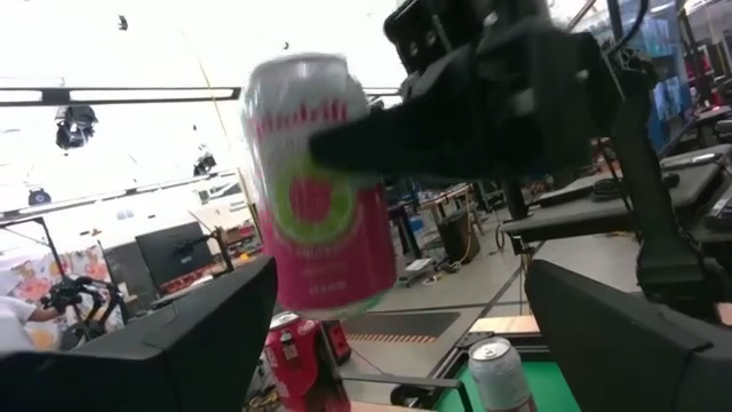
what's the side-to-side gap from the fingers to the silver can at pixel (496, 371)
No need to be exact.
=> 0.15m to the right.
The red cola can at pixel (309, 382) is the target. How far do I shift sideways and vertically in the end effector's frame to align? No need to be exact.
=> 0.07m to the left; 0.23m down.
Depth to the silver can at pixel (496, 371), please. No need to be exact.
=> 0.45m.
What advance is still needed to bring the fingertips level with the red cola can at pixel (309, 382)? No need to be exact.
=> 0.19m.
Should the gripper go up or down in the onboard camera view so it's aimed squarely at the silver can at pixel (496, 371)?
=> Down.
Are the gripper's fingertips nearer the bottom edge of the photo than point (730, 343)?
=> No.
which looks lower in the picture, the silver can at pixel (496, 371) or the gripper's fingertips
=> The silver can at pixel (496, 371).
